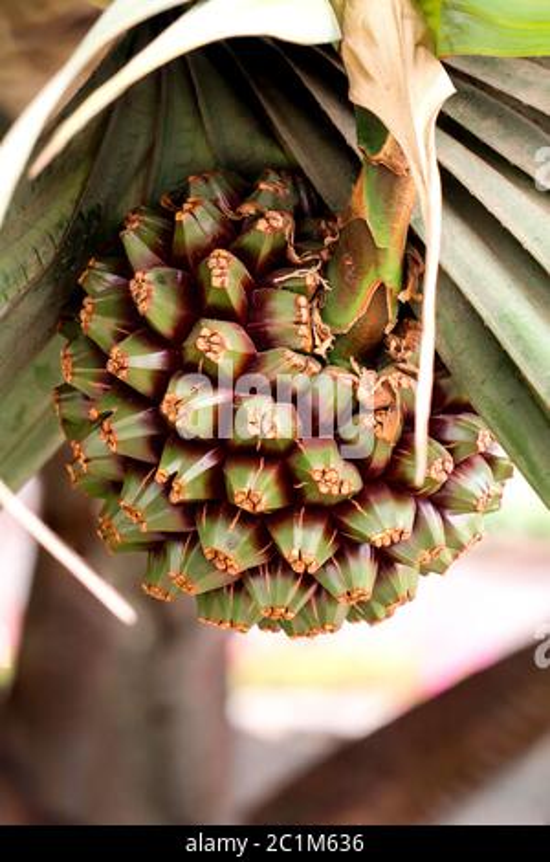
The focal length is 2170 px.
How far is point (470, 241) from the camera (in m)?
0.830
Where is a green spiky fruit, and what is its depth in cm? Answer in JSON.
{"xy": [264, 417], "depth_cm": 82.2}
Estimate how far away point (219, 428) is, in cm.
83.1
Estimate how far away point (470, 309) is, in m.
0.835
